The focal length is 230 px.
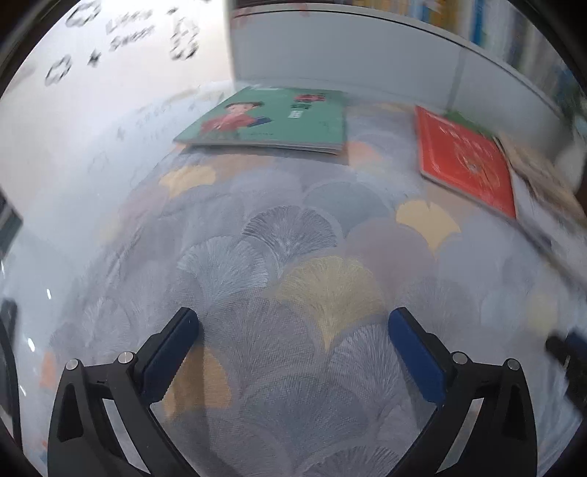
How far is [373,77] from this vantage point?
0.335 metres

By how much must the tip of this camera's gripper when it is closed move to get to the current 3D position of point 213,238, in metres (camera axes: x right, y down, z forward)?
(-0.052, -0.039, 0.015)

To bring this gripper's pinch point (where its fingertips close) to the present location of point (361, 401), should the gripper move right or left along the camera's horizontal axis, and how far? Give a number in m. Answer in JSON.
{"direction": "right", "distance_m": 0.035}

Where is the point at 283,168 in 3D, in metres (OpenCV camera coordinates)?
(-0.007, -0.066, 0.188)

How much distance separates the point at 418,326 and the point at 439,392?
1.42 inches

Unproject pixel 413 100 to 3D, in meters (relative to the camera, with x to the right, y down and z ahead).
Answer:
(0.246, -0.289, 0.338)

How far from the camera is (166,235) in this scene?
0.148 m

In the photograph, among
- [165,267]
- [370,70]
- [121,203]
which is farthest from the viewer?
[370,70]

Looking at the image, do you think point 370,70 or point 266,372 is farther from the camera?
point 370,70

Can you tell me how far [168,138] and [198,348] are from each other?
0.851 ft

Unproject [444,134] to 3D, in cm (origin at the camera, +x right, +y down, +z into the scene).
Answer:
(20.9, -15.0, 22.9)

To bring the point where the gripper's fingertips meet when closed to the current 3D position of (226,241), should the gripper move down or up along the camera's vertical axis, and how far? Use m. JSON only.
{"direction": "up", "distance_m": 0.036}

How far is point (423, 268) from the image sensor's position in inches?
5.17

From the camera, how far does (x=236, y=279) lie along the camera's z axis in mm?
129

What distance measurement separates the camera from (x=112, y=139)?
0.277 meters

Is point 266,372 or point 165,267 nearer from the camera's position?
point 266,372

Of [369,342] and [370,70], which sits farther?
[370,70]

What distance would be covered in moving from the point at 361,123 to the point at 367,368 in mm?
266

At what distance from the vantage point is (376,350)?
0.104m

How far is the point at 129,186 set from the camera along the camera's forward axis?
186mm

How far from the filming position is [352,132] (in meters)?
0.230

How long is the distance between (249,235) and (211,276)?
36 mm

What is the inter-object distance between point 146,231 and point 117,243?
2.9 cm

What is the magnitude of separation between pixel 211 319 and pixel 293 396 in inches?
2.37

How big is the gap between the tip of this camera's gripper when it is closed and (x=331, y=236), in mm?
50

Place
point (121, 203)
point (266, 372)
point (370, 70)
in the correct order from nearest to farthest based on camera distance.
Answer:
1. point (266, 372)
2. point (121, 203)
3. point (370, 70)

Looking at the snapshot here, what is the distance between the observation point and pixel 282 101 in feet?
0.881
